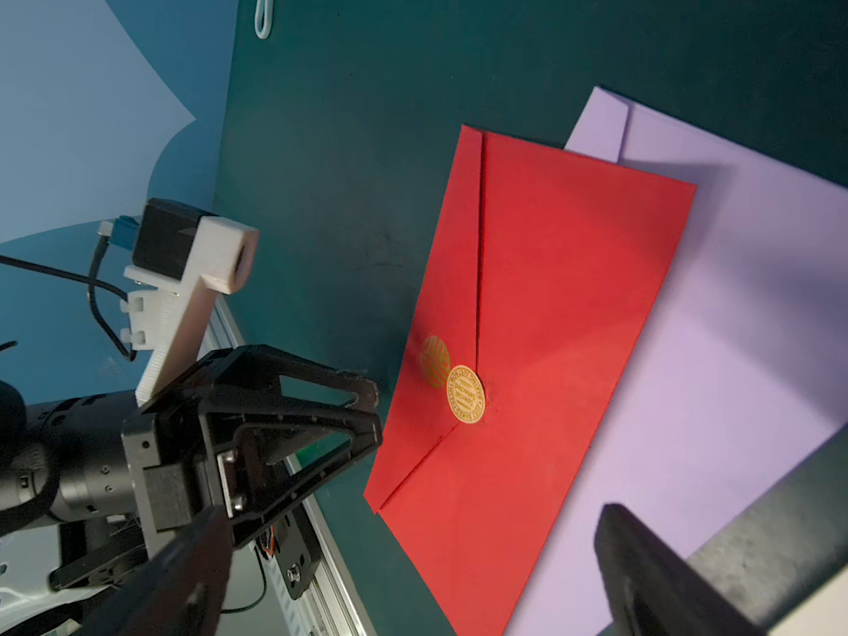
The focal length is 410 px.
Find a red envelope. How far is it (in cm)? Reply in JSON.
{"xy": [549, 336], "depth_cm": 17.0}
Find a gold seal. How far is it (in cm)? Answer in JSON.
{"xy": [466, 393], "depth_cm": 20.6}
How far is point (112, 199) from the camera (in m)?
0.476
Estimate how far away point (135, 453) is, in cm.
17.3
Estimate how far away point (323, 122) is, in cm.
29.9
